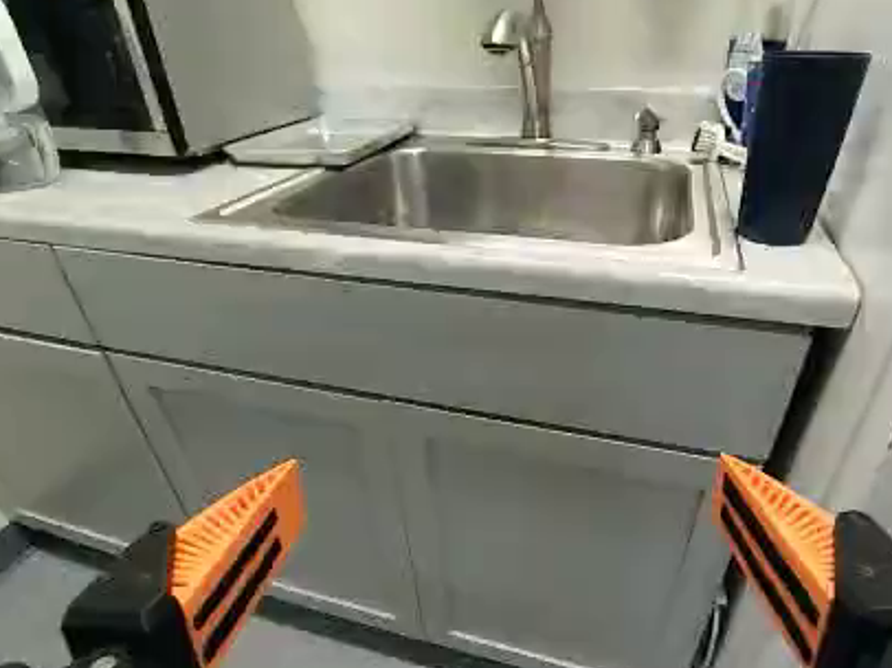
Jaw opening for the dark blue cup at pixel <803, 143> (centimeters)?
7.7 centimeters

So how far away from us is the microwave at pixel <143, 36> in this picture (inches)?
27.8 inches

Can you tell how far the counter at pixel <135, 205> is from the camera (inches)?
27.4 inches

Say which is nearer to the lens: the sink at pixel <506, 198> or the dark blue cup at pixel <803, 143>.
The dark blue cup

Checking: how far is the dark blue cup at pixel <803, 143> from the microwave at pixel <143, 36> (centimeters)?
83.9 centimeters

